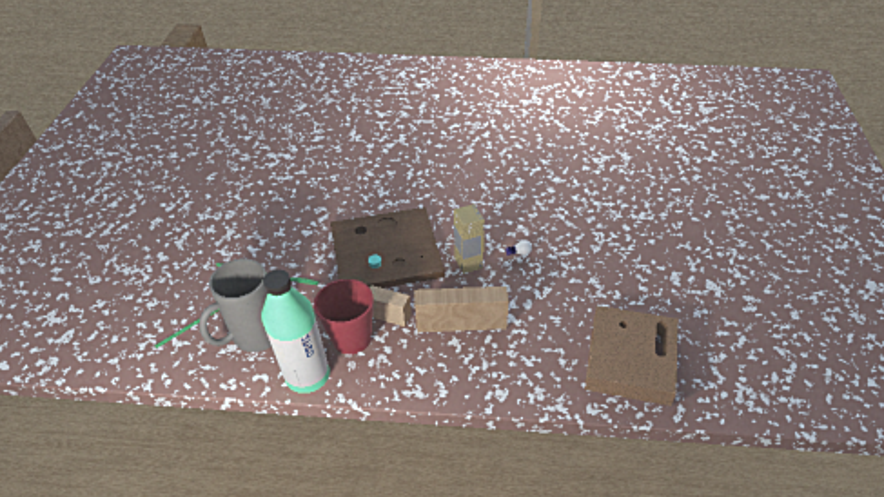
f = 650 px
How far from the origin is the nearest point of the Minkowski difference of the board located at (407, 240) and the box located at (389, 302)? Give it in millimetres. 30
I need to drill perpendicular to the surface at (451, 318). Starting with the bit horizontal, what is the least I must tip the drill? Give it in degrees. 0
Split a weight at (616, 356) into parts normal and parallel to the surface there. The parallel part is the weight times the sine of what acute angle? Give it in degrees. 0
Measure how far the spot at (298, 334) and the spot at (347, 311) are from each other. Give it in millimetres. 152
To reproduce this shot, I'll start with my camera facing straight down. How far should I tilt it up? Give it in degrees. 46
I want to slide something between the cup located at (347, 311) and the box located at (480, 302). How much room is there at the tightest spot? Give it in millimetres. 57
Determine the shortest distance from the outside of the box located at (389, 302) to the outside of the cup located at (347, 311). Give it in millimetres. 11
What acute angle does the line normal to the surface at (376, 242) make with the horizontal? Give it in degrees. 89
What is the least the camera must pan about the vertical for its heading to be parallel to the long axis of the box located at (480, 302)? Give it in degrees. 90
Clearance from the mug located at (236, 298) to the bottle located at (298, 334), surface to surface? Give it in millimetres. 44
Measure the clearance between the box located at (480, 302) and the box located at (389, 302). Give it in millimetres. 10
